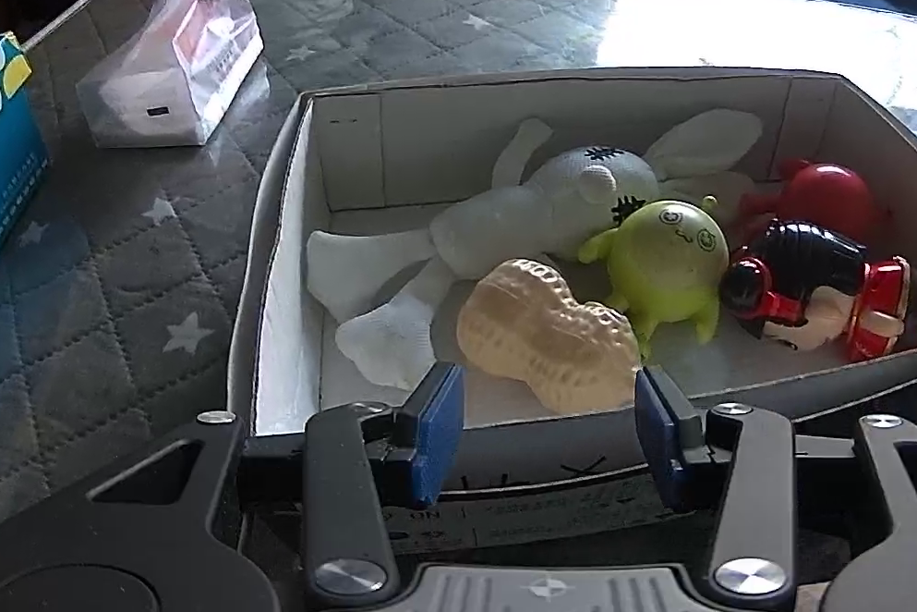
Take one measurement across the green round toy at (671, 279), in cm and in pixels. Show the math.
Real size ≈ 5.9 cm
Opposite edges: (630, 214), (710, 340)
Size in pixels = √((710 − 630)² + (340 − 214)²) = 149 px
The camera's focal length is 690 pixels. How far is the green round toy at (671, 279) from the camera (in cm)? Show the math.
Depth = focal length × real size ÷ size in pixels = 690 × 5.9 ÷ 149 = 27.3 cm
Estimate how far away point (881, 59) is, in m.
0.52
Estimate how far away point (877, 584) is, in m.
0.05
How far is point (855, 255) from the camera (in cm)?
24.8
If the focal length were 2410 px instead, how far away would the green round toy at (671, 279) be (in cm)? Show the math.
Depth = focal length × real size ÷ size in pixels = 2410 × 5.9 ÷ 149 = 95.4 cm
